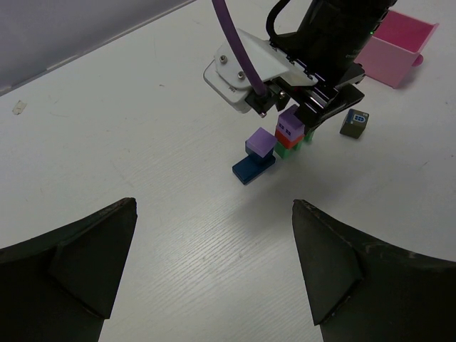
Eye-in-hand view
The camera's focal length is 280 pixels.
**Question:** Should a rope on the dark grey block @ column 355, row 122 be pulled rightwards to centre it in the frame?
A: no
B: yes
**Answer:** A

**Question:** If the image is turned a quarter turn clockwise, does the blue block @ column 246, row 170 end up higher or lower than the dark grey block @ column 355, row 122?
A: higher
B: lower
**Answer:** A

